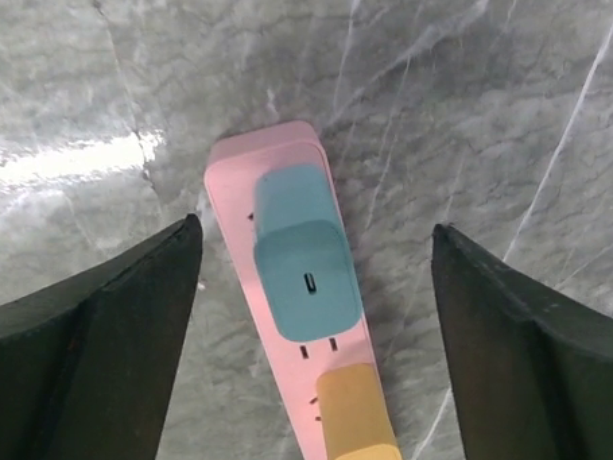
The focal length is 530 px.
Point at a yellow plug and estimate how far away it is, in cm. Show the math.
Location: (363, 453)
Edge pixels: (325, 442), (390, 425)
Size in the image = √((390 - 325)² + (442 - 425)²) = 67 px
True size ≈ 2.6 cm
Distance from the camera = focal length × true size / size in the image = 530 × 2.6 / 67 = 20.6 cm
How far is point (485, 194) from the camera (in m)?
0.24
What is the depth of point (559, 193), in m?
0.24
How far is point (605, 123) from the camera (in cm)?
23.2
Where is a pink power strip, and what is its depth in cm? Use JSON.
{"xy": [240, 159], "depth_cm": 18.5}
